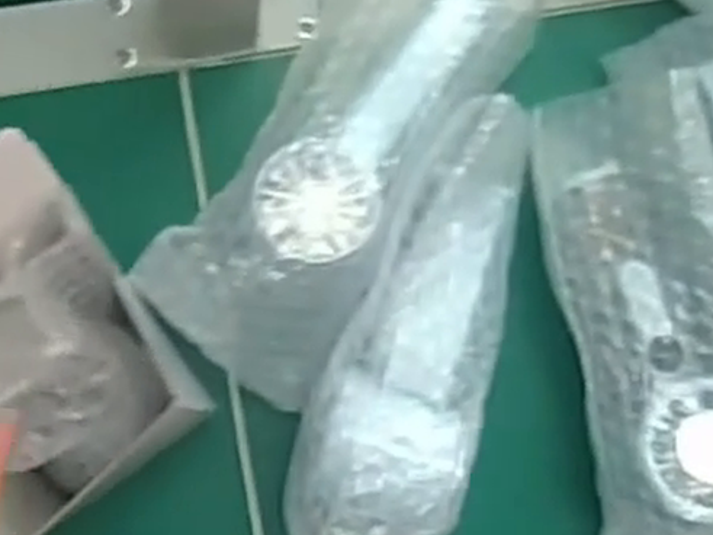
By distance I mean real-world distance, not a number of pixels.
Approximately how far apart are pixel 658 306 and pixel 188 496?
217 millimetres

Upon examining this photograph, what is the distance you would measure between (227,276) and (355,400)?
70 mm

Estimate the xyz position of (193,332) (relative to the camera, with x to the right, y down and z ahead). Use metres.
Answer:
(-0.067, 0.027, 0.462)

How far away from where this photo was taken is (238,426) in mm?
501

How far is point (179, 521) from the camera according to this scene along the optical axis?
0.495 meters

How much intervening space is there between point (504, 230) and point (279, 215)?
0.337 feet

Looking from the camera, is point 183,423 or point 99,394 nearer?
point 99,394

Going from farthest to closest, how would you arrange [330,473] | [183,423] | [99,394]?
[183,423]
[330,473]
[99,394]

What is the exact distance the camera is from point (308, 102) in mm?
466

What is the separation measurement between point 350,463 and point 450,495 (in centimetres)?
4.5

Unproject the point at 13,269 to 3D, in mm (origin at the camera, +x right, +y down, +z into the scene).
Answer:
(-96, 1, 310)

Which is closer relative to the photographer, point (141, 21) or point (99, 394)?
point (99, 394)

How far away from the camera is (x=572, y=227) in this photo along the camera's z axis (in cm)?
47.9

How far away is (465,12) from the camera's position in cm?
47.8

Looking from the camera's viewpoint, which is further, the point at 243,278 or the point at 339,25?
the point at 339,25

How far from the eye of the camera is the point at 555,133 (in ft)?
1.570

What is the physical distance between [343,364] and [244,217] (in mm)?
71

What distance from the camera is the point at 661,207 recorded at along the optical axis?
45.1 cm

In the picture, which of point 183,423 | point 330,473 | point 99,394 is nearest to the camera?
point 99,394

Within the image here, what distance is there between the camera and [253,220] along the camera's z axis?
45.2 centimetres

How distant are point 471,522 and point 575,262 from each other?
0.743 ft

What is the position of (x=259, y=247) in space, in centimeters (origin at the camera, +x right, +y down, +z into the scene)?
(-3.9, -0.8, 44.8)

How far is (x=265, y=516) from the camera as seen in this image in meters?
0.502
